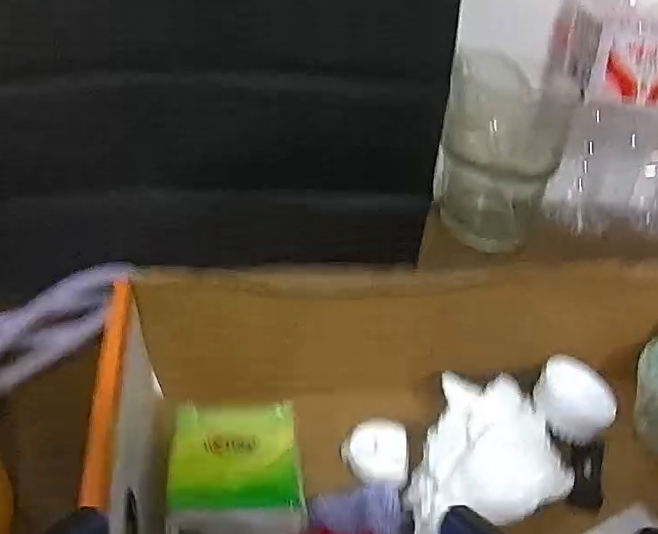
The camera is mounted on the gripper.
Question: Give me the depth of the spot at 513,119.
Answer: 394 mm

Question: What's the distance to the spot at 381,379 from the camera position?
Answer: 299 mm

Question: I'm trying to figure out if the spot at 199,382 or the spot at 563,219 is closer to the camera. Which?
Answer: the spot at 199,382

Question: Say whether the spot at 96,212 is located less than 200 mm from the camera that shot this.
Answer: no

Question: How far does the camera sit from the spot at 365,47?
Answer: 279 mm

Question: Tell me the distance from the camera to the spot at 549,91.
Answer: 404 mm

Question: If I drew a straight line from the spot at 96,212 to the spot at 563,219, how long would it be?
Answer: 310 mm

